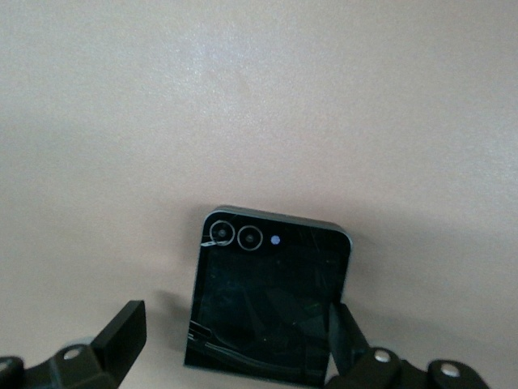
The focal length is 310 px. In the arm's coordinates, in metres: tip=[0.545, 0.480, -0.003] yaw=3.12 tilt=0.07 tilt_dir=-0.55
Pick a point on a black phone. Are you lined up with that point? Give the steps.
Black phone: pixel (267, 304)
Spot straight below the gripper: (240, 309)
Offset right in the picture ≈ 0.014 m
Offset up in the picture ≈ 0.008 m
Picture right, in the arm's axes = (cos(yaw), sin(yaw)) = (cos(3.12), sin(3.12)) = (-1.000, 0.022)
Picture up, in the arm's axes = (-sin(yaw), cos(yaw)) = (-0.022, -1.000)
Move = offset right × picture right + offset up × picture up = 0.014 × (-1.000, 0.022) + 0.008 × (-0.022, -1.000) = (-0.014, -0.008) m
New position = tip + move = (0.545, 0.480) + (-0.014, -0.008) = (0.531, 0.472) m
Distance to move = √((-0.014)² + (-0.008)²) = 0.016 m
Lined up (within 0.02 m)? 0.016 < 0.02, so yes
